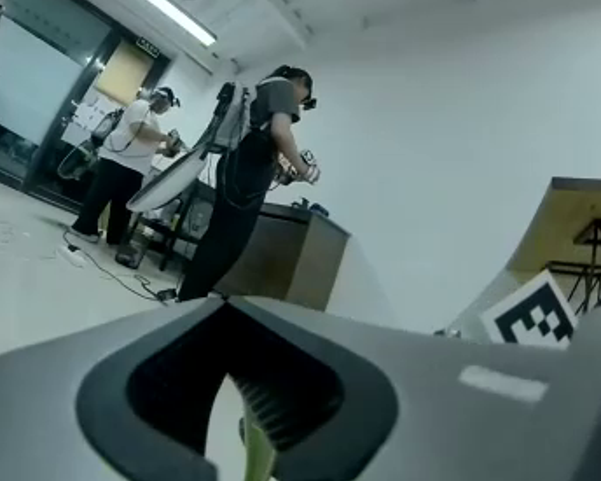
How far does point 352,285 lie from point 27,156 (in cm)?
343.7

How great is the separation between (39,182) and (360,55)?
370.2 centimetres

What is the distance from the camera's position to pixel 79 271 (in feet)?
3.309

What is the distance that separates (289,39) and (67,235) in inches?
122.72

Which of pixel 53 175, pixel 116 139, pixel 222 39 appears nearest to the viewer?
pixel 116 139

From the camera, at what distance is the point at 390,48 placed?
1.945 meters

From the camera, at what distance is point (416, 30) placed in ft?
6.011

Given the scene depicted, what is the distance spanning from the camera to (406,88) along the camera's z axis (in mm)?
1816

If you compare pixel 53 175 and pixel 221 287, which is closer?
pixel 221 287

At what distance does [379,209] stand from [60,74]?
11.868 feet

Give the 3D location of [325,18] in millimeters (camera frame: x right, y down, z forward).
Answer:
(428, -2274, 2245)

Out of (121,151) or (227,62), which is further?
(227,62)

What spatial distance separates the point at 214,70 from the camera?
3.154 meters

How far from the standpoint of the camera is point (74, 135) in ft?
7.036

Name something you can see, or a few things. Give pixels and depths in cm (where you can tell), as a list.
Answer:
- distance (254, 177): 121.4 cm
- thin green handle (250, 480)

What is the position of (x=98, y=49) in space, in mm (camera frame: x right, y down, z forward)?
(-2393, -2309, 2031)

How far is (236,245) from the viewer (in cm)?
126.5

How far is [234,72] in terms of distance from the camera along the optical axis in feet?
10.266
